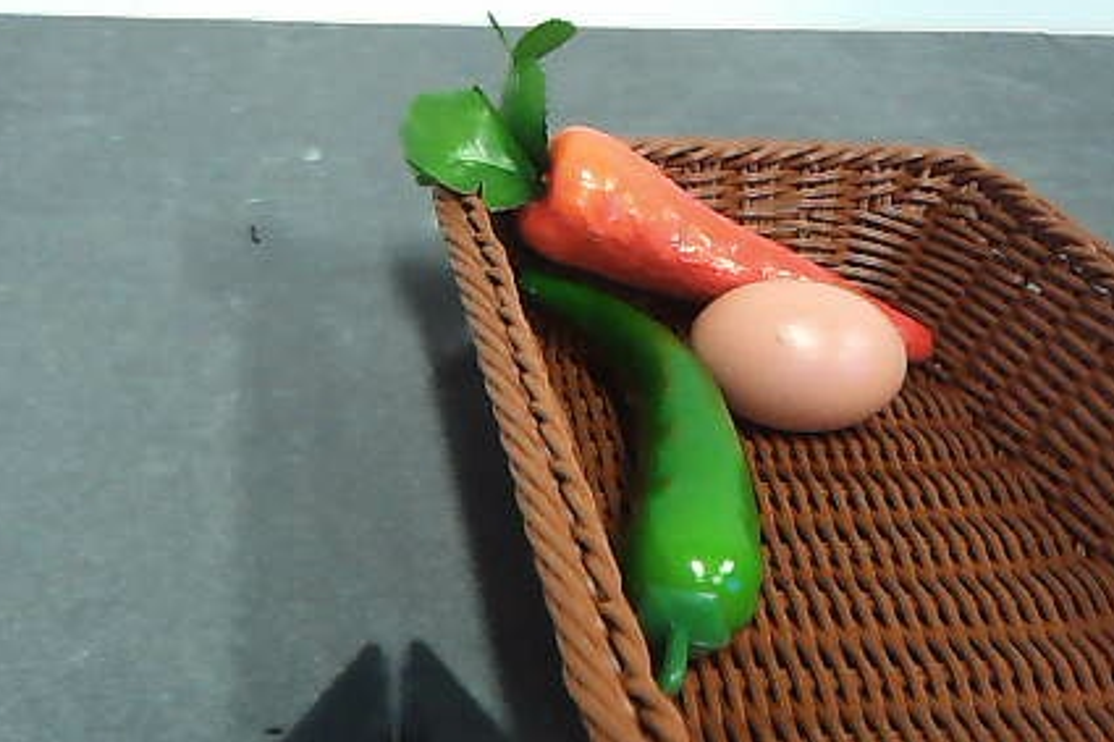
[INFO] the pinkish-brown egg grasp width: 5.9 cm.
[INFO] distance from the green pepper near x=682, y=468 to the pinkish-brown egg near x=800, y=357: 6.9 cm.
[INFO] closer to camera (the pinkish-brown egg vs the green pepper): The green pepper.
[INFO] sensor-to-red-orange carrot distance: 36.1 cm.
